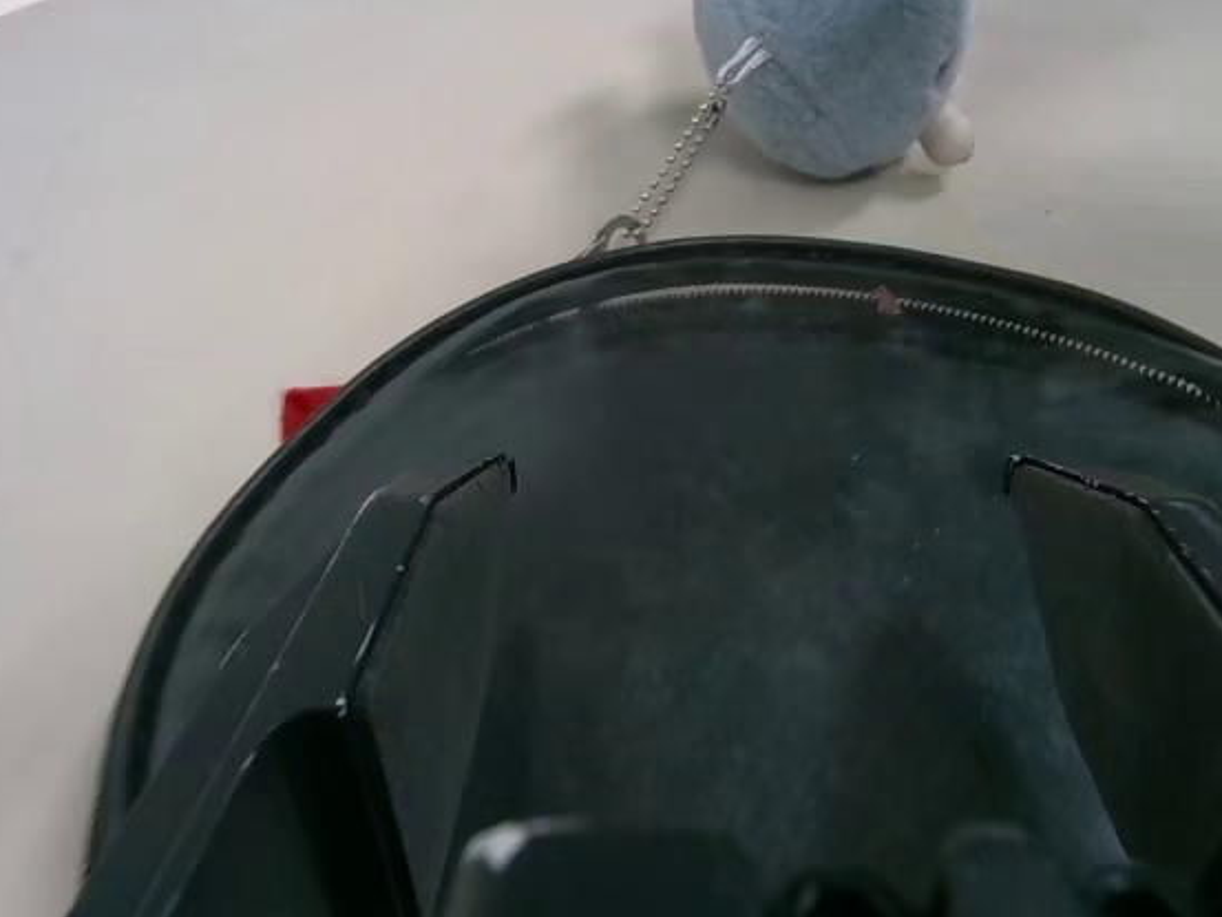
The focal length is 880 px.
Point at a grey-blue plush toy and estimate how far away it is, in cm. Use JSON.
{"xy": [838, 20], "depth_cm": 18.0}
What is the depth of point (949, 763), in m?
0.10
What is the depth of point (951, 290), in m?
0.16
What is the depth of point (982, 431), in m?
0.14
